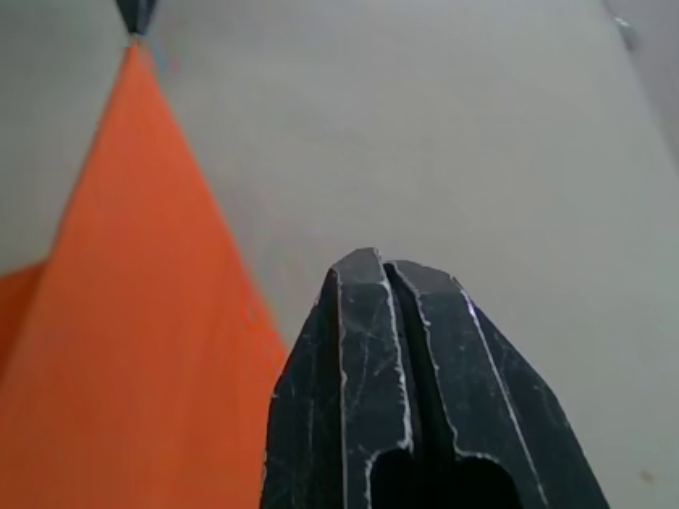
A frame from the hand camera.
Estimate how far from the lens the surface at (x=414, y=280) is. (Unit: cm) Approximately 8.1 centimetres.
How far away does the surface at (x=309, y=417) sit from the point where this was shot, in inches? Approximately 2.5 inches.
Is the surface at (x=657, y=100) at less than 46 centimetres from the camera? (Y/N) Y.
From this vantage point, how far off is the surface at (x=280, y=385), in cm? Approximately 7.1 centimetres.
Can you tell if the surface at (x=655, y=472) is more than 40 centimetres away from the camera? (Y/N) N.
